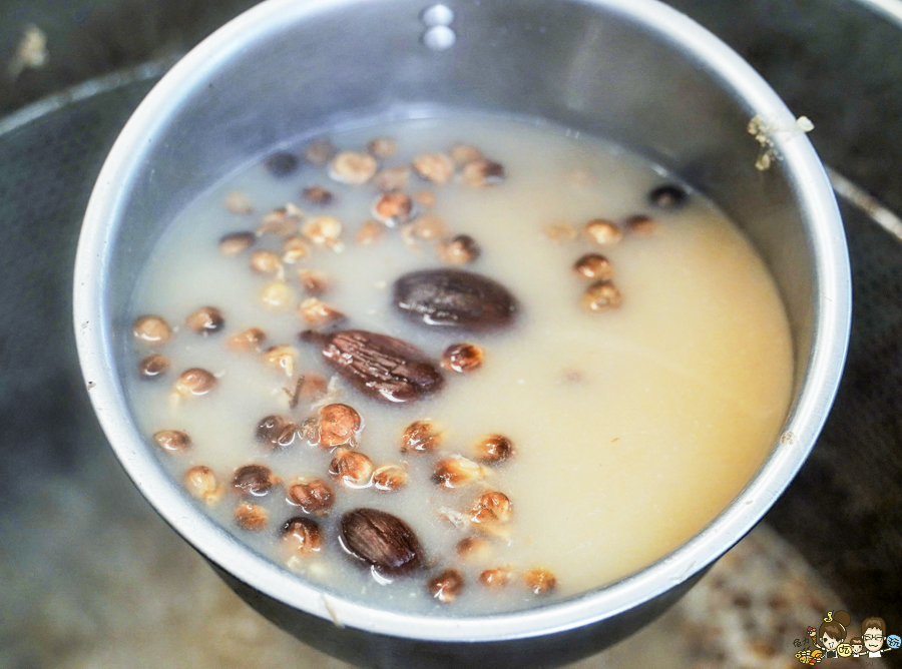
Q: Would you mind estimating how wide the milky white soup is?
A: 0.135 m
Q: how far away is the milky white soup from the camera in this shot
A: 0.285 m
